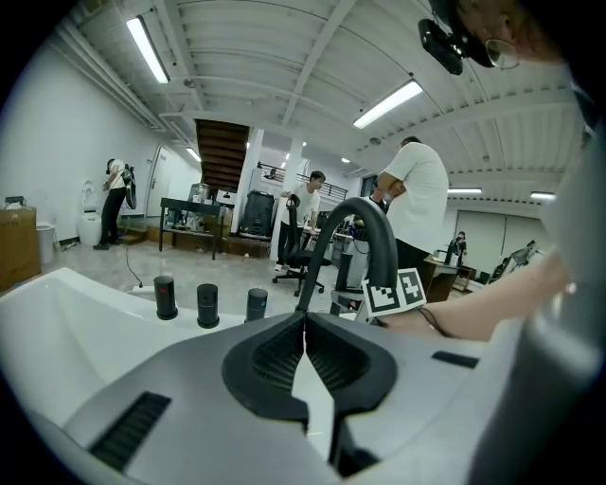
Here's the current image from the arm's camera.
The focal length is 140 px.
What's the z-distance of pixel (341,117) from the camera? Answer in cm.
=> about 209.6 centimeters
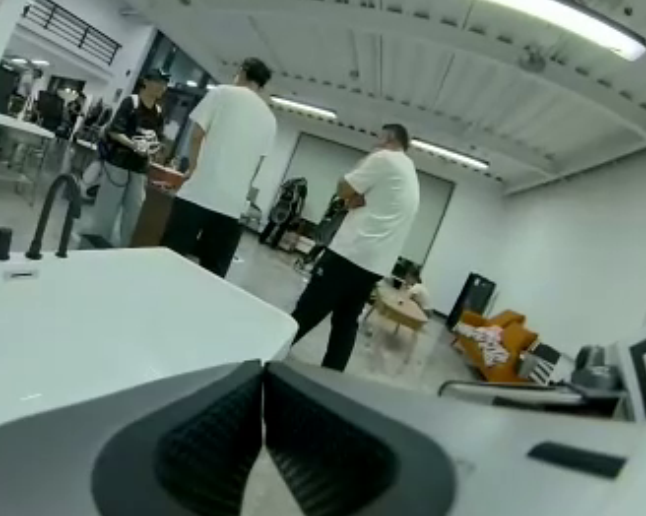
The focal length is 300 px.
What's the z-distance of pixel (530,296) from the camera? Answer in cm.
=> about 404.2 centimeters
